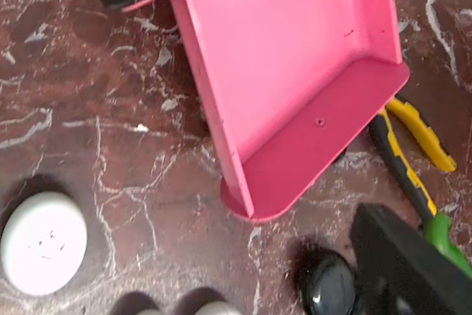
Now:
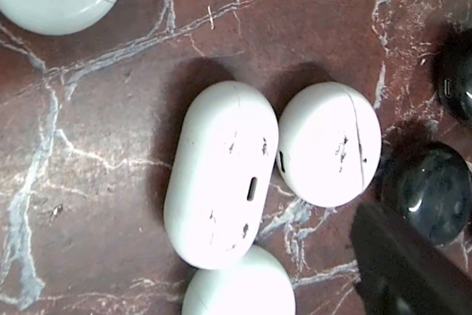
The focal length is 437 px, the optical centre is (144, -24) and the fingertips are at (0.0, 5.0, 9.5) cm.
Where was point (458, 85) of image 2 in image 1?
[307, 295]
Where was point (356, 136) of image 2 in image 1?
out of view
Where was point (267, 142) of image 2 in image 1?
out of view
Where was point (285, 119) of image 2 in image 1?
out of view
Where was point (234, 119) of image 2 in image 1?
out of view
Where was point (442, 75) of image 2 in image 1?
[298, 287]
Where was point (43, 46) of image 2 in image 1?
[33, 298]
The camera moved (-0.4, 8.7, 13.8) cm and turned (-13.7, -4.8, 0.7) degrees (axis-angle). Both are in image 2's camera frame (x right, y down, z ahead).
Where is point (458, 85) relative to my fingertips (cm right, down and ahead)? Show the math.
Match in image 1: (307, 295)
Lens distortion: small
With the camera's turn undone = (307, 295) rotated by (13.7, 4.8, -0.7) degrees = (329, 162)
Shift in x = 329 − 458 = -129 px
Pixels from centre = 329 − 144 = 185 px
Depth = (focal length × move right − pixels from centre × move ahead) ÷ shift = (437 × (-0.4) − 185 × 13.8) ÷ (-129) = (-174.8 − 2553) ÷ (-129) = -2727.8 ÷ (-129) = 21.1 cm
Right of the camera ≈ 15.2 cm
Down from the camera ≈ 4.9 cm
Offset = (right, down, depth) − fingertips = (15.2, 4.9, 21.1) − (0.0, 5.0, 9.5) = (15.2, -0.1, 11.6) cm
Between the fingers? no
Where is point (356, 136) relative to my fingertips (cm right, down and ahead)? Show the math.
Match in image 1: out of view, so can't triangulate
Estimated depth ≈ 18.7 cm
Right of the camera ≈ 9.1 cm
Down from the camera ≈ 6.4 cm
Offset = (right, down, depth) − fingertips = (9.1, 6.4, 18.7) − (0.0, 5.0, 9.5) = (9.1, 1.4, 9.2) cm
Between the fingers? no
